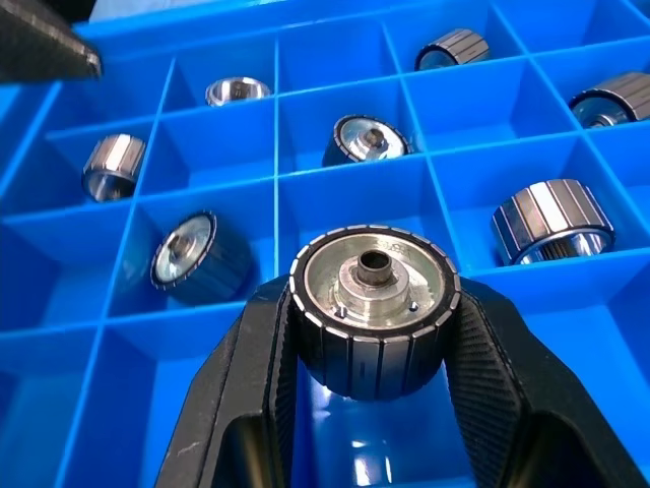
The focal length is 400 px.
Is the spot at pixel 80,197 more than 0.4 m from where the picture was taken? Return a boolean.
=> false
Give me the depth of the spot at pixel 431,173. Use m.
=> 0.14 m
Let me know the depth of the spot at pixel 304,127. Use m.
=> 0.17 m
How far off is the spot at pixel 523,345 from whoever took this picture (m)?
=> 0.07 m
